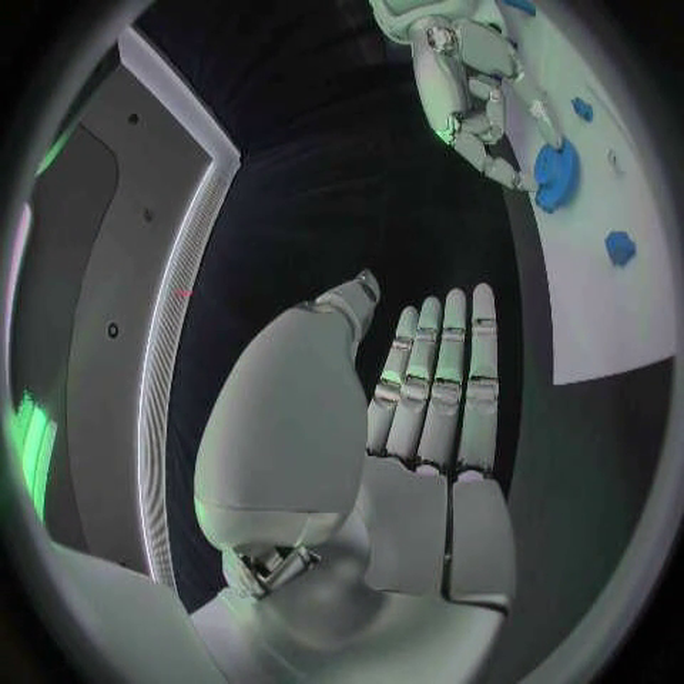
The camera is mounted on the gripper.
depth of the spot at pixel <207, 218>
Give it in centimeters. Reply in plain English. In camera coordinates, the spot at pixel <207, 218> has a depth of 116.3 centimeters.
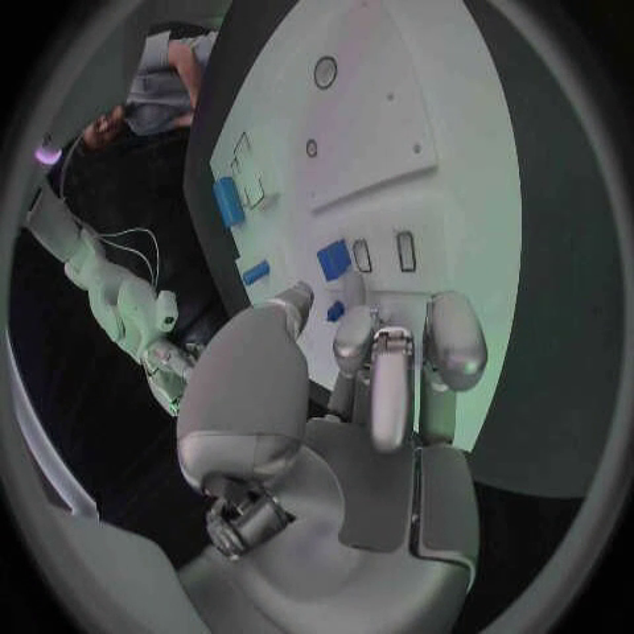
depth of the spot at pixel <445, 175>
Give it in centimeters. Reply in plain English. In camera coordinates, the spot at pixel <445, 175> has a depth of 7.9 centimeters.
